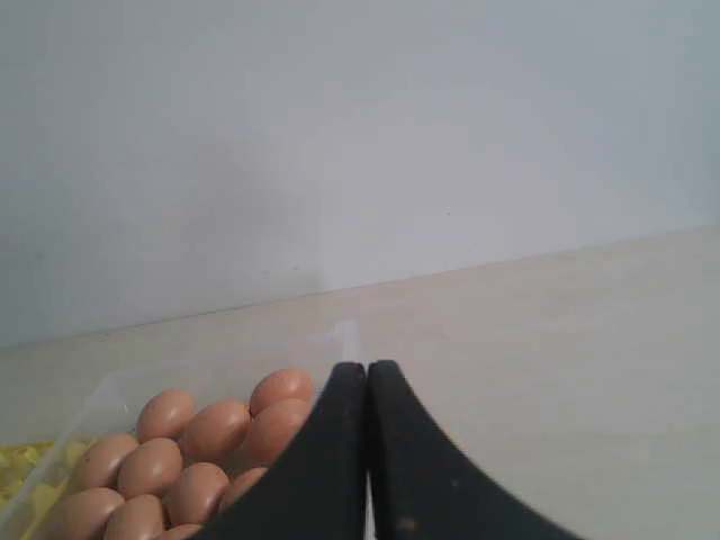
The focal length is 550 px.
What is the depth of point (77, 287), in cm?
73.0
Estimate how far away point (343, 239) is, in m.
0.695
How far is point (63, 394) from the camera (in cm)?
62.4
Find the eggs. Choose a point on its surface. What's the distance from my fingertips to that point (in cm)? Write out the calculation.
Where the fingertips would meet: at (365, 403), depth ≈ 12.0 cm
Eggs: at (215, 426), depth ≈ 44.1 cm
Forward = object depth - fingertip depth = 44.1 - 12.0 = 32.1 cm
Right of the fingertips ≈ -11.4 cm
Down from the fingertips ≈ 10.8 cm
Straight-line distance = √(forward² + right² + down²) = √(32.1² + (-11.4)² + 10.8²) = 35.7 cm
